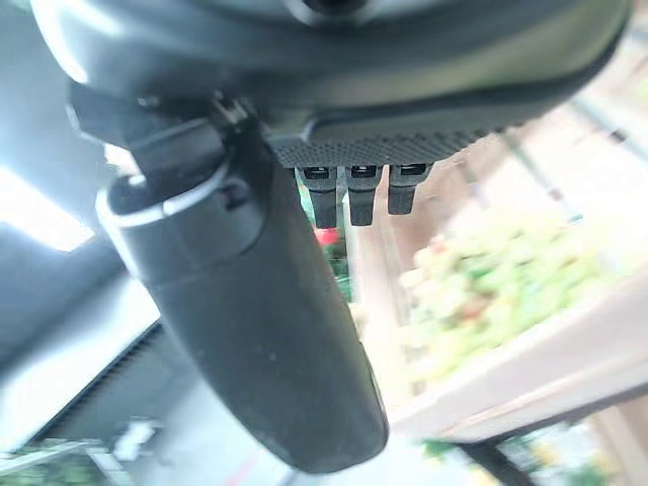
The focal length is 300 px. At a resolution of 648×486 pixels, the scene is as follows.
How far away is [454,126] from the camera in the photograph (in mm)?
56

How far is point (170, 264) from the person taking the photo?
0.06 metres

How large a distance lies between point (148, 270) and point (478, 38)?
7.1 centimetres

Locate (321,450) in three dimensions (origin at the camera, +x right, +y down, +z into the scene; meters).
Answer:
(0.000, 0.057, 0.089)

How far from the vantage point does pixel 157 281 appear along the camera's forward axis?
64mm

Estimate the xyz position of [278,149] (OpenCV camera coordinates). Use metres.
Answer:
(-0.009, -0.022, 0.064)

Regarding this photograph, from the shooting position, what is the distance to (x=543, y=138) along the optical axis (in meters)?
0.32

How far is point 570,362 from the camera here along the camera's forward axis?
19.7 centimetres

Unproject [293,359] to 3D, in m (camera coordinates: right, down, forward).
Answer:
(-0.007, 0.026, 0.074)

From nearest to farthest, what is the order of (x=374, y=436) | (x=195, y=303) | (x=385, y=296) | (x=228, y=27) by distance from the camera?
(x=228, y=27), (x=195, y=303), (x=374, y=436), (x=385, y=296)

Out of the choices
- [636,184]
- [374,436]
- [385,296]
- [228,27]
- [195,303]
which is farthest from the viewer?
[385,296]

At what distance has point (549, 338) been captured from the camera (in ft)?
0.58

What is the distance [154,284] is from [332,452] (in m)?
0.07

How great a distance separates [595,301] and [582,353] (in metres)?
0.06

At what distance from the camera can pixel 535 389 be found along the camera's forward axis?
0.746 feet

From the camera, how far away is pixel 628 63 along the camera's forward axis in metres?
0.25

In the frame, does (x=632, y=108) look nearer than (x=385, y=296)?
Yes

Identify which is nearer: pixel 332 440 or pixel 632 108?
pixel 332 440

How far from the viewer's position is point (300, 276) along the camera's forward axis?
0.224 ft

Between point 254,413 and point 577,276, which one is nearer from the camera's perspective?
point 254,413

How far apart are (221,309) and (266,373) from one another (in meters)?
0.02

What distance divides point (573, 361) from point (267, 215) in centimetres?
23.3
